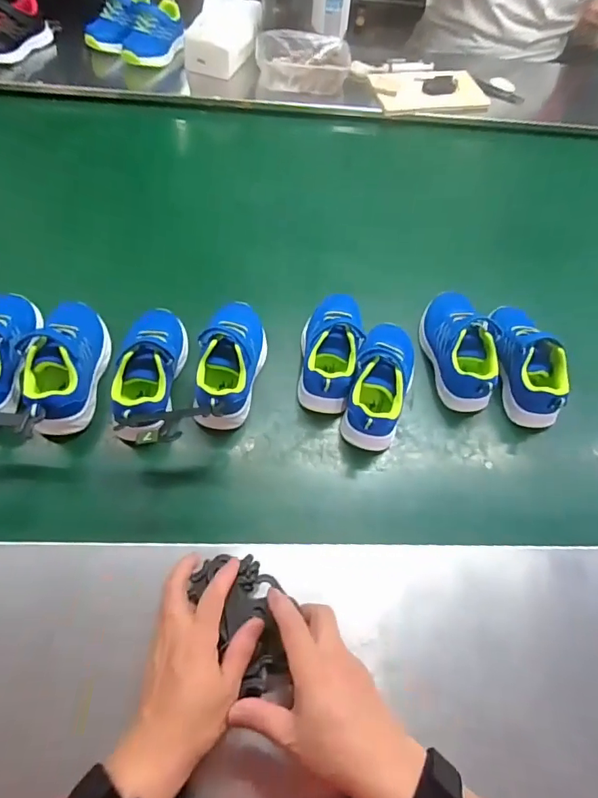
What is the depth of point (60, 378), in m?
0.502
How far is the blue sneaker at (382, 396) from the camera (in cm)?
55.1
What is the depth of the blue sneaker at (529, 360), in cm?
58.7
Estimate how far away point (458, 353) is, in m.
0.555
